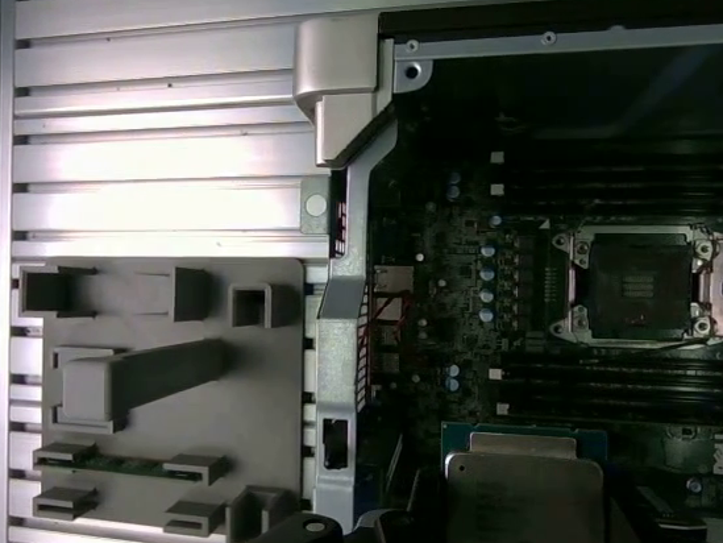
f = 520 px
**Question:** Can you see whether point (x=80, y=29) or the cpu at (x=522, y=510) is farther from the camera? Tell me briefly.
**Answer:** It would be point (x=80, y=29).

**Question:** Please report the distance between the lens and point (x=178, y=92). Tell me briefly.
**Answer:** Approximately 0.401m.

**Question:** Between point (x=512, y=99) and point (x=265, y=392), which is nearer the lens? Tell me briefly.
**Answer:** The nearer one is point (x=512, y=99).

